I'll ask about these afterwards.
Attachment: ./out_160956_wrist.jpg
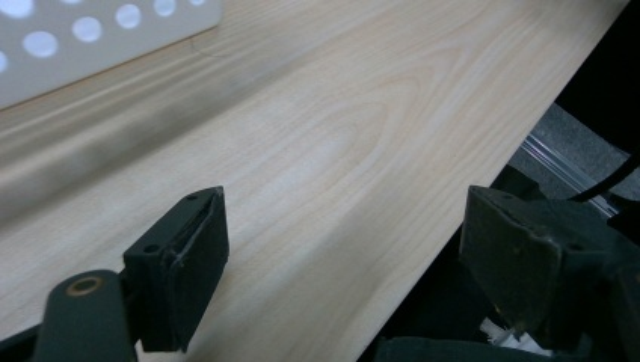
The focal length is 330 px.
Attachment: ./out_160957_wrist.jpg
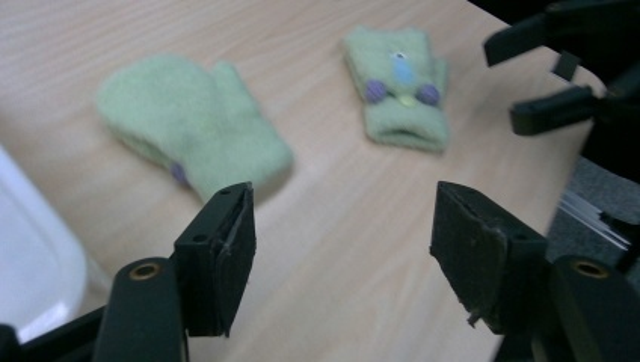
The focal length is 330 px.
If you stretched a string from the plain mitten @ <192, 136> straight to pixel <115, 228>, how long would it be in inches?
2.5 inches
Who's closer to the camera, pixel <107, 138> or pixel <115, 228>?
pixel <115, 228>
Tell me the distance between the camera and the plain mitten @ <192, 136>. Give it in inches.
7.6 inches
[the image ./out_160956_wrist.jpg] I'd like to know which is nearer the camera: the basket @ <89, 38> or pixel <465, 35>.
the basket @ <89, 38>
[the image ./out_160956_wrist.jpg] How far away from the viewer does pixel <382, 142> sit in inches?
6.0 inches
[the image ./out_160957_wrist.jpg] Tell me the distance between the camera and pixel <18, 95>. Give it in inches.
7.9 inches
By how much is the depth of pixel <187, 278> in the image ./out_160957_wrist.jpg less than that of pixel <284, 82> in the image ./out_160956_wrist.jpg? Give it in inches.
3.3 inches
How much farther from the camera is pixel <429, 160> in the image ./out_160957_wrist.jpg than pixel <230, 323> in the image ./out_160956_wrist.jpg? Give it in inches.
5.2 inches
